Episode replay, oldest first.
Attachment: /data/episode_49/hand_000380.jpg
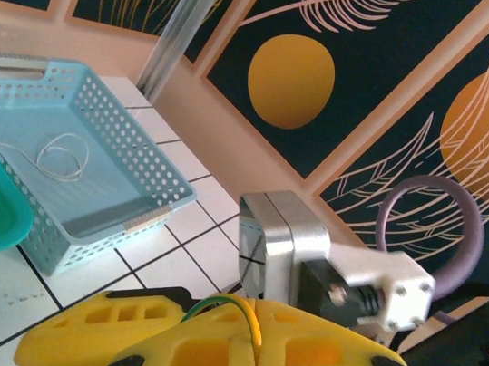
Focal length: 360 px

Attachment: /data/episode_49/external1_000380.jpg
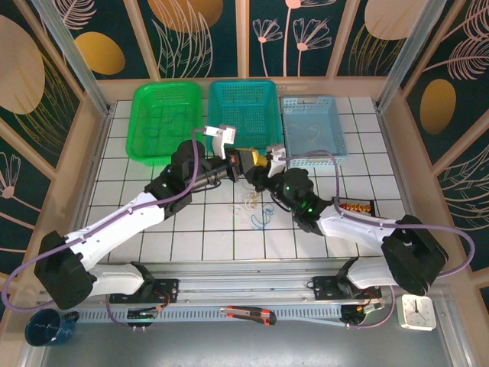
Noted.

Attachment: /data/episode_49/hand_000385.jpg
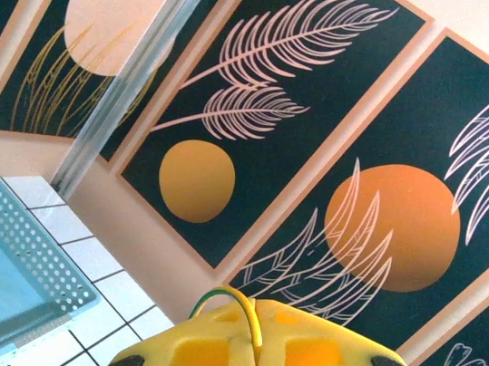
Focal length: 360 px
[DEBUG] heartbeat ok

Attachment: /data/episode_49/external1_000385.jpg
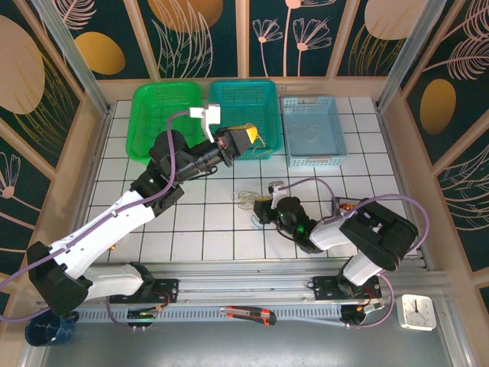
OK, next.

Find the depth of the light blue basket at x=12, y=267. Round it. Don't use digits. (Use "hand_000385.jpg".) Fifty-six centimetres.
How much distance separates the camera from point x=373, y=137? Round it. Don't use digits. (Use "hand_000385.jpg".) Sixty-four centimetres.
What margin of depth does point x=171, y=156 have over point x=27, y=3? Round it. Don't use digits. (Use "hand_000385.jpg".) Twenty-five centimetres.
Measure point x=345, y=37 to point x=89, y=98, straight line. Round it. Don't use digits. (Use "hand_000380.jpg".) Forty-four centimetres.
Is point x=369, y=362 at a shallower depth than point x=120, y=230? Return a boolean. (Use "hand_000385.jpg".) True
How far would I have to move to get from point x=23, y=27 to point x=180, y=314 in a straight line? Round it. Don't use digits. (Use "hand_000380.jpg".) Fifty-eight centimetres.
